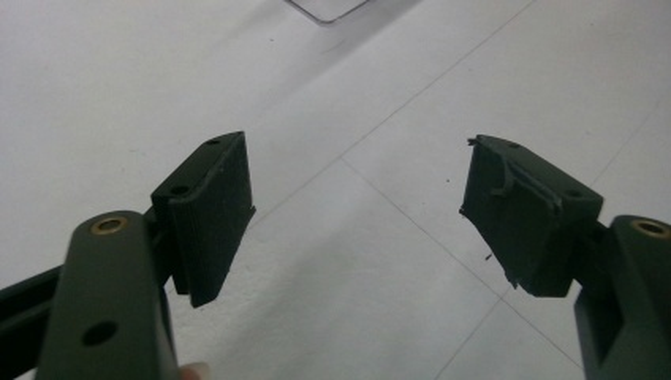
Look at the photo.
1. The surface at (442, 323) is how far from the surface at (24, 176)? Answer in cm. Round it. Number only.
21
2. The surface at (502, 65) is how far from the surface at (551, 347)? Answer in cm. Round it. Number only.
15
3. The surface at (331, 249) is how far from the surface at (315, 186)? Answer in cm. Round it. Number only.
3
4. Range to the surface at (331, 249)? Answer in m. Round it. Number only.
0.15
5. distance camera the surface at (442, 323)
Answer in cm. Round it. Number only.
13
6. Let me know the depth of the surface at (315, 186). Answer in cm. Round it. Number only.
16
